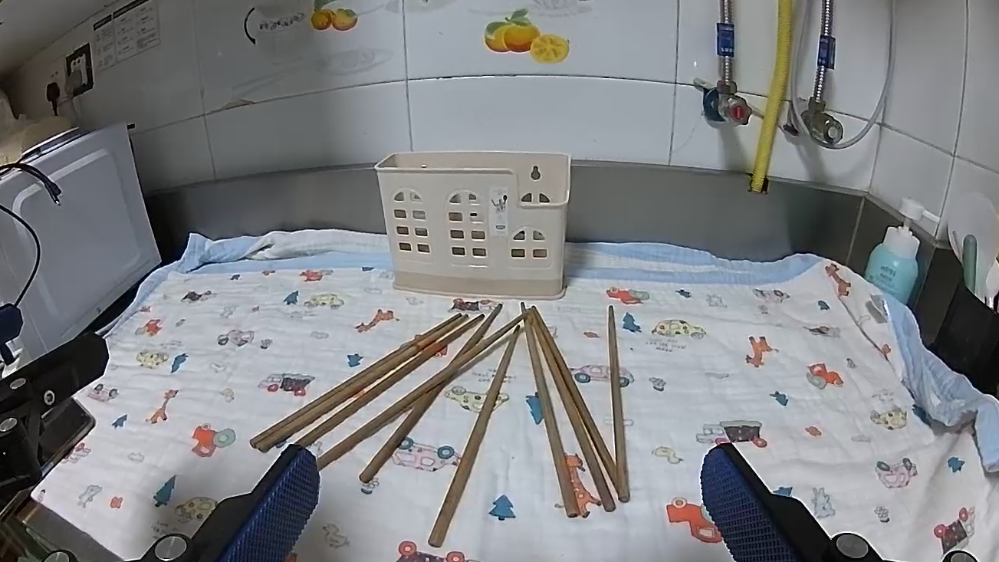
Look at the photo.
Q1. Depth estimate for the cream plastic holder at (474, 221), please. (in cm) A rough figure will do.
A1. 46 centimeters

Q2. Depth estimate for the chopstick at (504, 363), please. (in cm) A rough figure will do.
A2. 40 centimeters

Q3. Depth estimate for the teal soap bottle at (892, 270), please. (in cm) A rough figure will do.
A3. 40 centimeters

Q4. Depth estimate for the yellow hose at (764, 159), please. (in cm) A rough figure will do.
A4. 52 centimeters

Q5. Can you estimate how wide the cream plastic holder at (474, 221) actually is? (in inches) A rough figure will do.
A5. 7 inches

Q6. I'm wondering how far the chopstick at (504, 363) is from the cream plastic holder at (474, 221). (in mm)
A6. 149 millimeters

